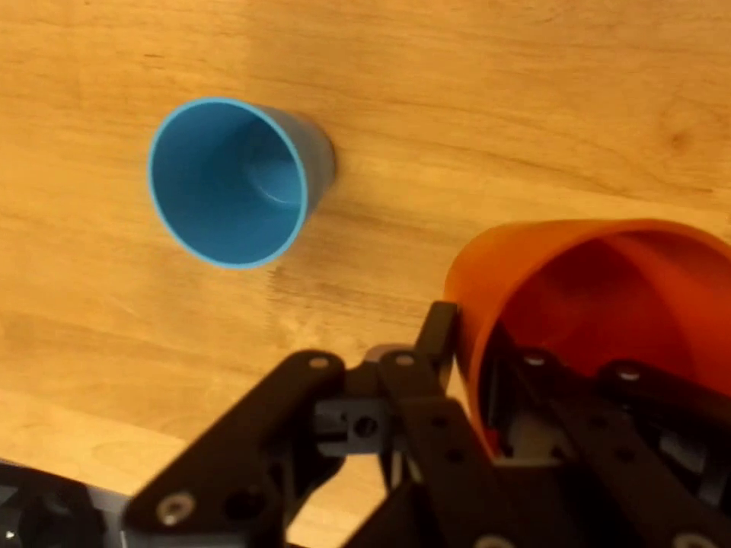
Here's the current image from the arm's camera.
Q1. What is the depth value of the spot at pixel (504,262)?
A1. 16 centimetres

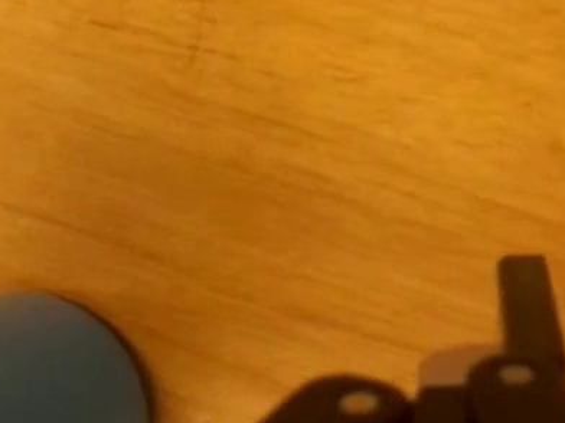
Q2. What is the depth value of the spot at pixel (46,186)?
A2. 26 centimetres

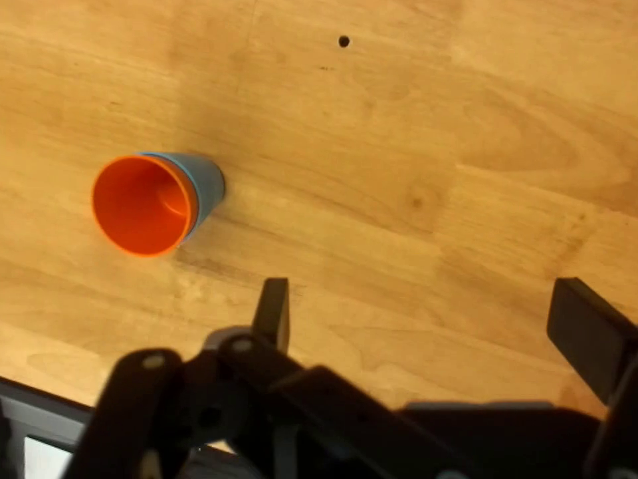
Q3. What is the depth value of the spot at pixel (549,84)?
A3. 39 centimetres

